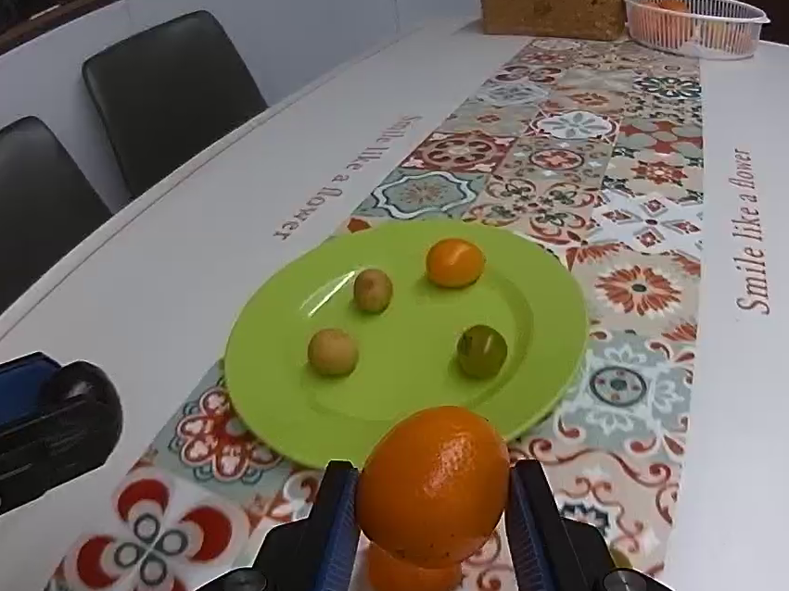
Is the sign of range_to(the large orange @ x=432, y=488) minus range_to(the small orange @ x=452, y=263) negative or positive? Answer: negative
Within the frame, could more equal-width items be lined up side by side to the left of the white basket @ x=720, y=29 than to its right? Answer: yes
